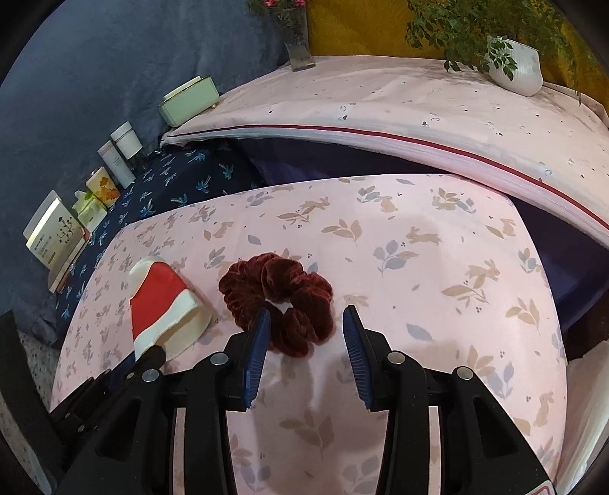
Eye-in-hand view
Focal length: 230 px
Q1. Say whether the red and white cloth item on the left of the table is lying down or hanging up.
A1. lying down

Q2. What's the depth to pixel column 430, row 288? [meters] Use a full sentence.
A2. The estimated depth of pixel column 430, row 288 from the camera is 0.148 m.

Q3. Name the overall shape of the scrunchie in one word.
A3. Ring

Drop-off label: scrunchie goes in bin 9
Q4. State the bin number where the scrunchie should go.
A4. bin 9

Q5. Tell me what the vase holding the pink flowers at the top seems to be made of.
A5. It seems to be made of clear glass.

Q6. Is pixel column 442, row 293 nearer to the point the photo was taken from than pixel column 112, row 178? Yes or no?
A6. Yes.

Q7. How far is the dark red velvet scrunchie at column 278, row 301 from me, looking through this camera? [meters] Use a full sentence.
A7. From the lens, the dark red velvet scrunchie at column 278, row 301 is about 0.159 m away.

Q8. What's the distance from my viewpoint to pixel column 293, row 443? [meters] Use a full sentence.
A8. In this image, the depth of pixel column 293, row 443 is roughly 0.110 m.

